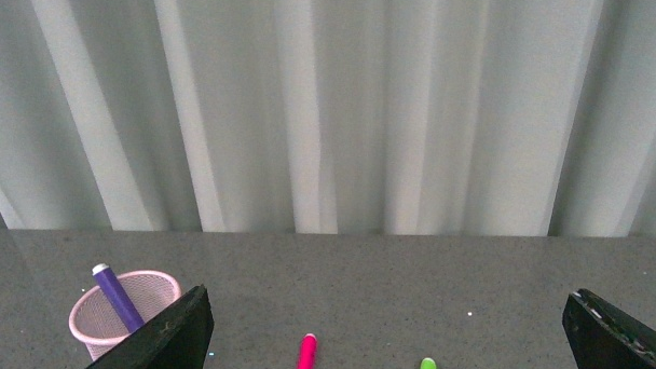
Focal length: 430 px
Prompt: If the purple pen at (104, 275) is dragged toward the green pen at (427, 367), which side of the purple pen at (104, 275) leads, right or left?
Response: right

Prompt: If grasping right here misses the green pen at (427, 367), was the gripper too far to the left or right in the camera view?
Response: left

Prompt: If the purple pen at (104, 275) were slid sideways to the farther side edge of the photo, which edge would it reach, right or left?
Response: right

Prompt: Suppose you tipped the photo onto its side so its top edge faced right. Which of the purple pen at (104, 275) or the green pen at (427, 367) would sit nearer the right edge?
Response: the purple pen

